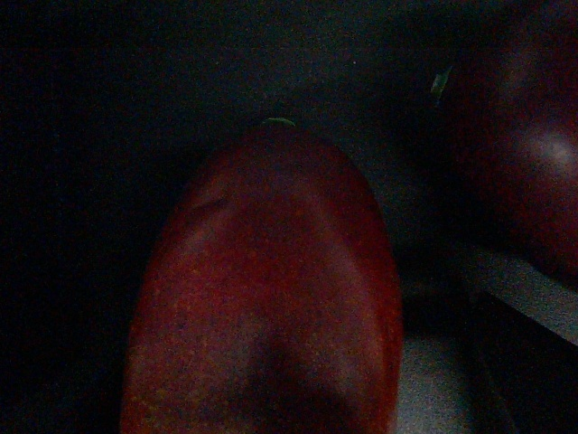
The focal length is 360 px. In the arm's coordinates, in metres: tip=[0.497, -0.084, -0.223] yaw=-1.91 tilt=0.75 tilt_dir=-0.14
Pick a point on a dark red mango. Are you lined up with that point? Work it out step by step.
Dark red mango: pixel (263, 289)
Spot straight below the gripper: (317, 301)
Offset right in the image ≈ -0.005 m
Offset up in the image ≈ 0.001 m
Image right, in the arm's axes = (cos(yaw), sin(yaw)) = (cos(-1.91), sin(-1.91)) = (-0.333, -0.943)
Image up, in the arm's axes = (-sin(yaw), cos(yaw)) = (0.943, -0.333)
Move = offset right × image right + offset up × image up = -0.005 × (-0.333, -0.943) + 0.001 × (0.943, -0.333) = (0.003, 0.004) m
Target = tip + move = (0.497, -0.084) + (0.003, 0.004) = (0.500, -0.080) m
Distance to move = √(0.003² + 0.004²) = 0.005 m
Lined up (within 0.02 m)? 0.005 < 0.02, so yes
